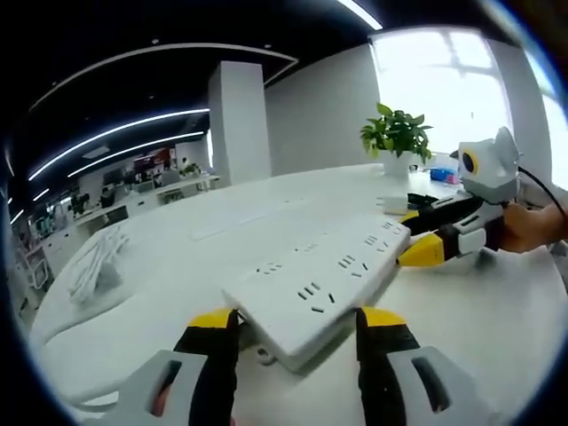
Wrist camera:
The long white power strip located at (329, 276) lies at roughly 0.127 meters from the camera.
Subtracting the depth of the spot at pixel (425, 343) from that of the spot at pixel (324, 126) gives 2.458 meters.
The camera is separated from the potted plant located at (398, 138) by 0.660 meters.
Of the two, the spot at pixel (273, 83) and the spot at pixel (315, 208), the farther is the spot at pixel (273, 83).
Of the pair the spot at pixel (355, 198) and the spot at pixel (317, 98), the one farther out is the spot at pixel (317, 98).
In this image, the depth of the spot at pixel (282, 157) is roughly 3.453 meters.
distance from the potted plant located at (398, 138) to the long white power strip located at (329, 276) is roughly 0.796 meters
